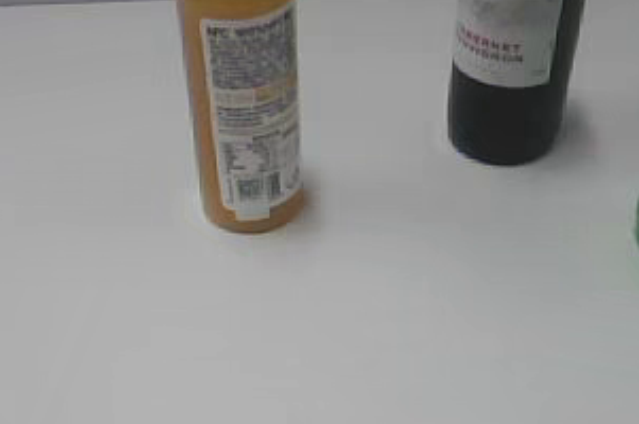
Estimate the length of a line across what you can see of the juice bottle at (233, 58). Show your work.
Actual span ≈ 5.1 cm
Edge pixels: (186, 60), (298, 56)
Apparent span = sqrt((298 - 186)^2 + (60 - 56)^2) = 112 px
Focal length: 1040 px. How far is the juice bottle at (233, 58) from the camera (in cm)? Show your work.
Distance = focal length * actual span / apparent span = 1040 * 5.1 / 112 = 47.4 cm
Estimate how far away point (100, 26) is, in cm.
67.5
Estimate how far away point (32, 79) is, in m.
0.63
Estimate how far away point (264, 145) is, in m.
0.50
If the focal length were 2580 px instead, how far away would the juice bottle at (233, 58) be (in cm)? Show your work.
Distance = focal length * actual span / apparent span = 2580 * 5.1 / 112 = 117.5 cm
